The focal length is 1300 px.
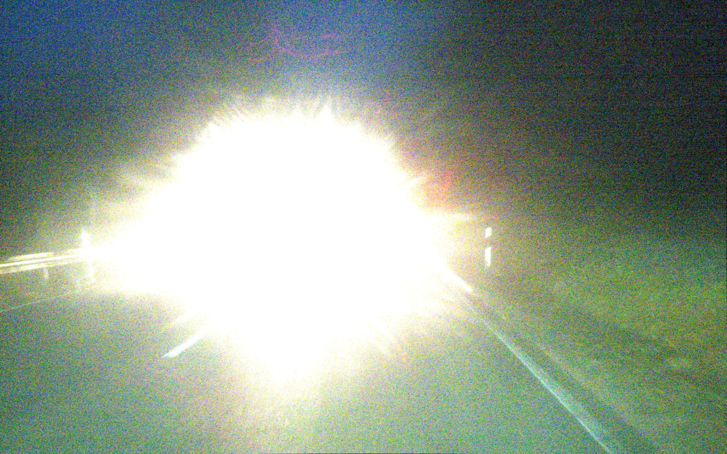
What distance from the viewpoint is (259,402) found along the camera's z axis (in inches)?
391

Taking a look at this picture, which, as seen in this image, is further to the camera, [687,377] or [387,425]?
[687,377]

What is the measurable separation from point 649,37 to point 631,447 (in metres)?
21.2

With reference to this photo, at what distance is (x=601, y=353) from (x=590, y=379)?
3.10ft

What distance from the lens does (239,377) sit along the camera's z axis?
11.4 meters

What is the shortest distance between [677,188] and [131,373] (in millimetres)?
17536

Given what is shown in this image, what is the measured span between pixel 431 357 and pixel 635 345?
6.80 ft

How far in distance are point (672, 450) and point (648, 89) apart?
69.0 ft

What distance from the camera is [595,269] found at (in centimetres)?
2155

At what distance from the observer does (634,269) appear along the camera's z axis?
63.9 ft

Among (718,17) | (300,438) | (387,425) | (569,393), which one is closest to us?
(300,438)

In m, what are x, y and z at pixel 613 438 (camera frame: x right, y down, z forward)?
(1.67, 1.42, 8.57)

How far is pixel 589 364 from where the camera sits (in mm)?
11443

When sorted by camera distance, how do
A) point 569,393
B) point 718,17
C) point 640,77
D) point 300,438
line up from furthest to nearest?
point 640,77, point 718,17, point 569,393, point 300,438

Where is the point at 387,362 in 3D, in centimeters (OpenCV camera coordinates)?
(25, 134, 1253)

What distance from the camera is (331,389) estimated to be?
1059 cm

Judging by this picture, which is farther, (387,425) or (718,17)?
(718,17)

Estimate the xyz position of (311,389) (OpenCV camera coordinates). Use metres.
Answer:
(-0.40, 1.34, 10.49)

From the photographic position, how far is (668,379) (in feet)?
34.0

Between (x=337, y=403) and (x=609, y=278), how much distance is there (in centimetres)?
1063

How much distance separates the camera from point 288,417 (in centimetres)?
941

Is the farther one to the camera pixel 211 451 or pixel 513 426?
pixel 513 426

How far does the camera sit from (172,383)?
36.1 feet
